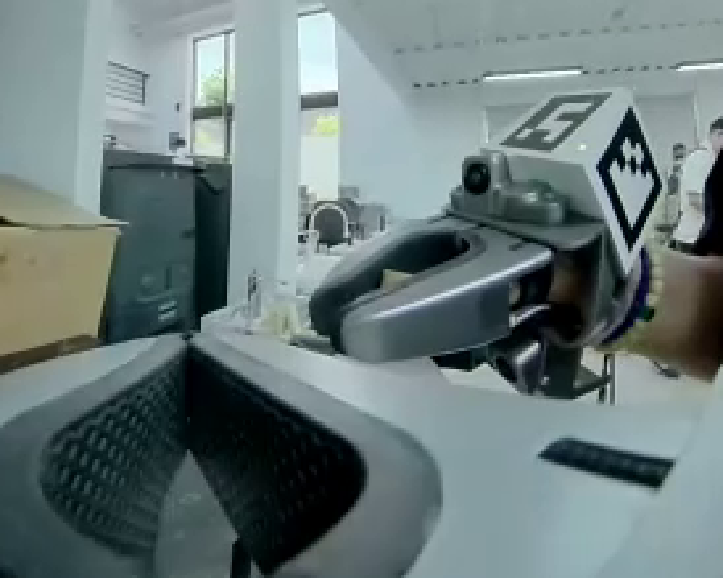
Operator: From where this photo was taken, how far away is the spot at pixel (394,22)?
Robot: roughly 362 cm
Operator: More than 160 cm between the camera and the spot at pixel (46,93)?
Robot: no
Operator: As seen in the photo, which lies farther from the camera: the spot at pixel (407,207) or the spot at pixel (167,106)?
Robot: the spot at pixel (407,207)
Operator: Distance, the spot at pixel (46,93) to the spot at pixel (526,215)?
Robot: roughly 129 cm
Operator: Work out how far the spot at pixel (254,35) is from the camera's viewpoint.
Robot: roughly 150 cm
